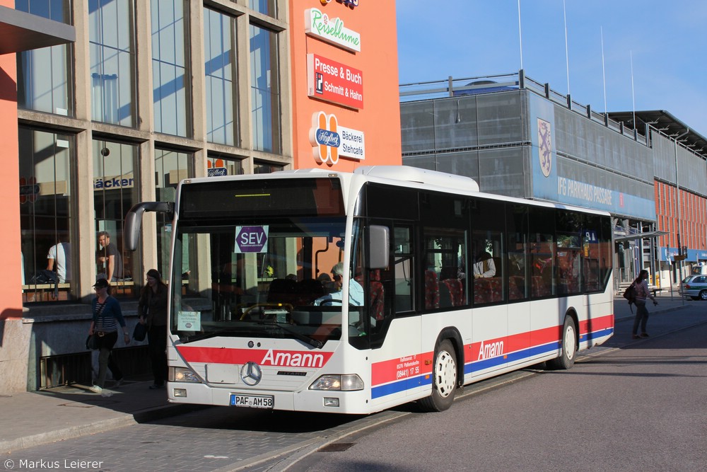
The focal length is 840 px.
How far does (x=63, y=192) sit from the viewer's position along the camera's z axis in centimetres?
1452

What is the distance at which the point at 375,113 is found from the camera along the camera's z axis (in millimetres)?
24297

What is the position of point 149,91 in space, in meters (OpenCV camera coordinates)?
(-3.97, -2.81, 16.27)

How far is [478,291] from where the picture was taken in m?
11.9

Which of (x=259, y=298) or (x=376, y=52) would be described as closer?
(x=259, y=298)

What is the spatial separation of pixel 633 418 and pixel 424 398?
98.3 inches

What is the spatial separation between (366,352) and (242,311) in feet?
4.88

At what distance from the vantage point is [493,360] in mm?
12258

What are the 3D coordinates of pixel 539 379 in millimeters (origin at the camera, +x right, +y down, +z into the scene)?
(3137, 2417, 14070)

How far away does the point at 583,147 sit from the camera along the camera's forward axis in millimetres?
54750

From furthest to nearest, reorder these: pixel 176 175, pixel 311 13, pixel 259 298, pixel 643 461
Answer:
pixel 311 13
pixel 176 175
pixel 259 298
pixel 643 461

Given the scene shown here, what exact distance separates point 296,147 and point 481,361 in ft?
33.8

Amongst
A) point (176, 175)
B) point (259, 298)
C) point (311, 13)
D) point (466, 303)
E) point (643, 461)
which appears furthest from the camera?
point (311, 13)

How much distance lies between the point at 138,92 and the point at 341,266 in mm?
8837

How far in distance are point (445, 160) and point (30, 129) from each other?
3860 cm

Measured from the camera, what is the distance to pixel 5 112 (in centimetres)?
1312

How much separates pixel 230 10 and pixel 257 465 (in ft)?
44.3

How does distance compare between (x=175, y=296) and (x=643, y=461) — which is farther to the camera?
(x=175, y=296)

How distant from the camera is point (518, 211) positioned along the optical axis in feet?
44.2

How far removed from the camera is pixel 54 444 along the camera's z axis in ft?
30.0

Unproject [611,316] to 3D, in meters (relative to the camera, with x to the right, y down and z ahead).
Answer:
(5.54, 1.73, 17.95)

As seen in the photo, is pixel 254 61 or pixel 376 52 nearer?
pixel 254 61

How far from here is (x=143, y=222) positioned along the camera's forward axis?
16.2 meters
